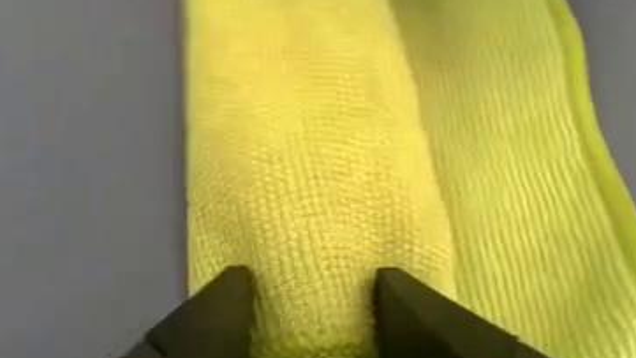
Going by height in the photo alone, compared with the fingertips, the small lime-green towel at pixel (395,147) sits higher.
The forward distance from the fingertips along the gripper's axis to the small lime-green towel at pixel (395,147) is 2.8cm.
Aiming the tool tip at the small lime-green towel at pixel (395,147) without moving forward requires 2.2cm to the right and 2.1cm up.
